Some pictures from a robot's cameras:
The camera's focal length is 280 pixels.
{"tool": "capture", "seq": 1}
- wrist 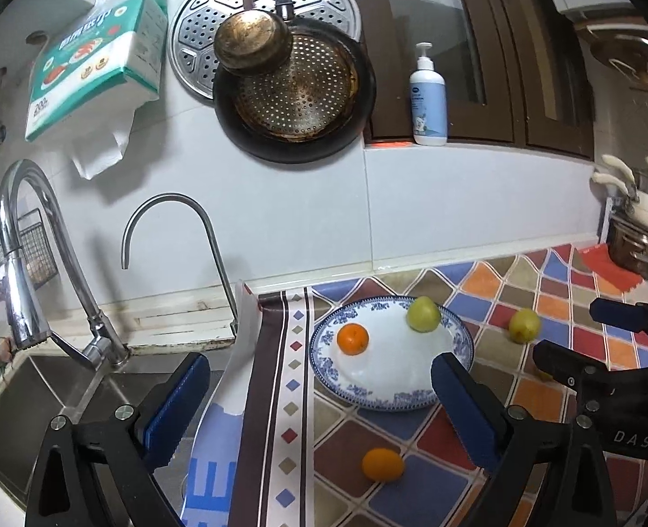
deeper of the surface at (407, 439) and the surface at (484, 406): The surface at (407, 439)
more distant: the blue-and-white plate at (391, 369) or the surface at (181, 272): The surface at (181, 272)
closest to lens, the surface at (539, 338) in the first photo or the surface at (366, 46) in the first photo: The surface at (539, 338) in the first photo
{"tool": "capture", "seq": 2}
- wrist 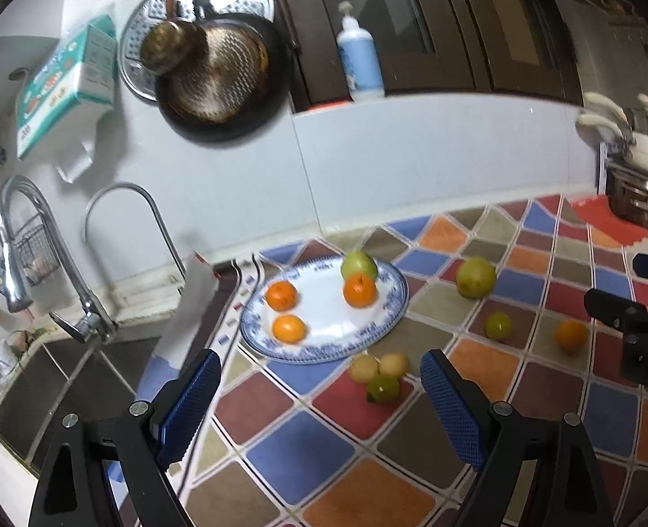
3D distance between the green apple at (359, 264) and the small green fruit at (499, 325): 7.4 inches
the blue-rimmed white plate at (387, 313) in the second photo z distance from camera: 11.7 inches
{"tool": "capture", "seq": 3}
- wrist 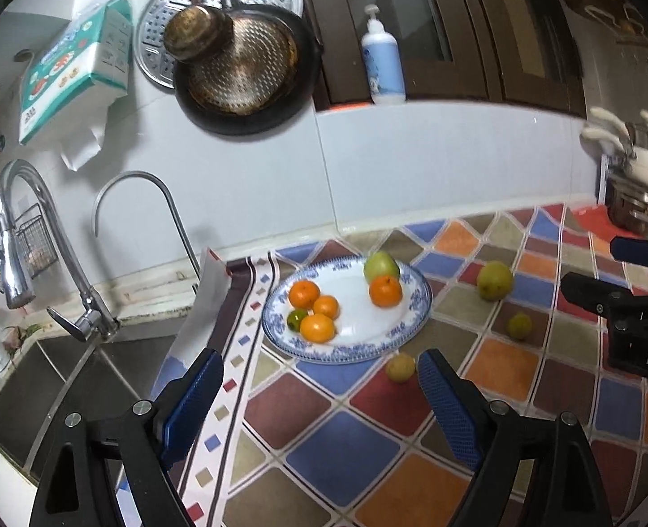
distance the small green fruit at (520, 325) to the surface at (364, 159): 13.0 inches
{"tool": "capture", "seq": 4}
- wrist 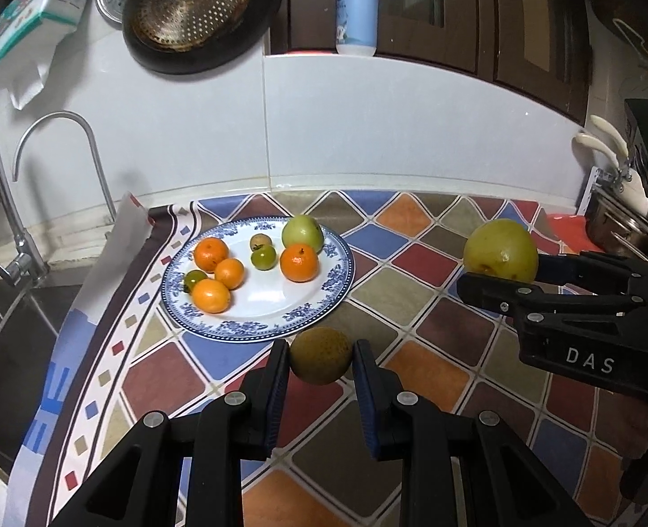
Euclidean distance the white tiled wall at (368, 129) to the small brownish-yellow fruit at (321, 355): 14.1 inches
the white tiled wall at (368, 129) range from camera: 14.5 inches
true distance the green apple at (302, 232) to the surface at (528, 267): 9.0 inches
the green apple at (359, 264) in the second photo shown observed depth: 13.9 inches
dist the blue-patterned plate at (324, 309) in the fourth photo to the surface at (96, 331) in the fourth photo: 10.4 inches
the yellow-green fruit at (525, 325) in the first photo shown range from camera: 11.4 inches
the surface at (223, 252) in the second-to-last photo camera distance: 18.6 inches
